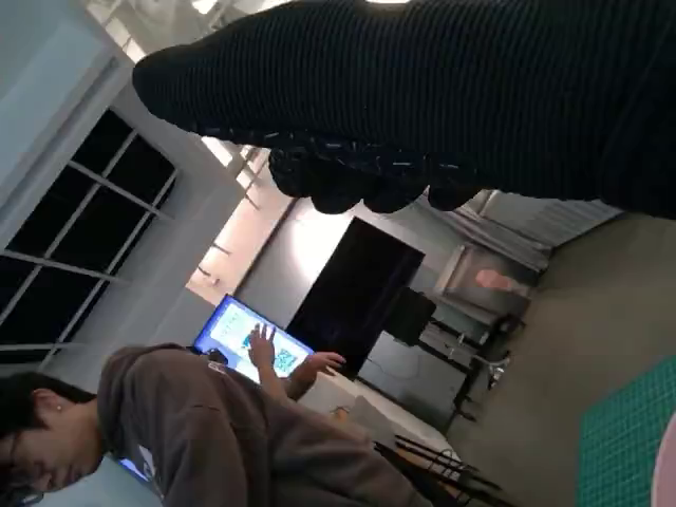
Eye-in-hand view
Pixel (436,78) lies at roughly 2.5 in from the camera.
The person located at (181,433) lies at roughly 23.3 in from the camera.
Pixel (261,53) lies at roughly 2.9 in from the camera.
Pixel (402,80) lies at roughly 2.6 in from the camera.
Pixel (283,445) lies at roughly 27.0 in from the camera.
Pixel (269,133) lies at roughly 3.1 in from the camera.
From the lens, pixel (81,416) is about 29.4 in away.
